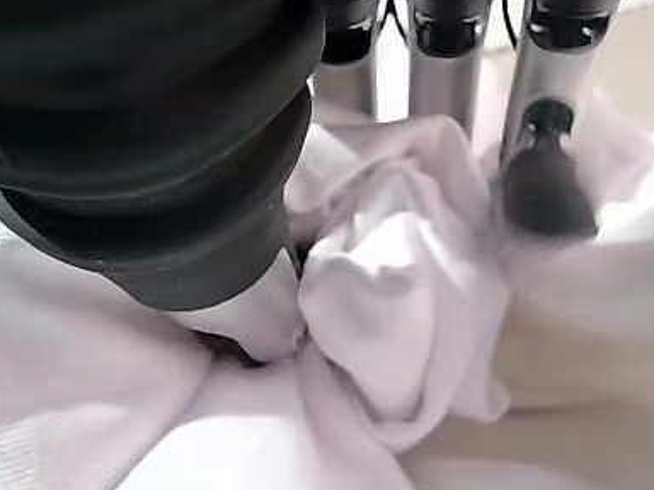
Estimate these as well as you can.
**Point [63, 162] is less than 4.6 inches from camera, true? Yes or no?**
Yes

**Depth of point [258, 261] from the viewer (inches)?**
About 3.0 inches

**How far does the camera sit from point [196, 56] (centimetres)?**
About 5.1 centimetres

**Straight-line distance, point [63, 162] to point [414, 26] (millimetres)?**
About 90 millimetres

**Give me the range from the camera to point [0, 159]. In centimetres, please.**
About 5.7 centimetres

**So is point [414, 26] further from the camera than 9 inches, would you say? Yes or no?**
No

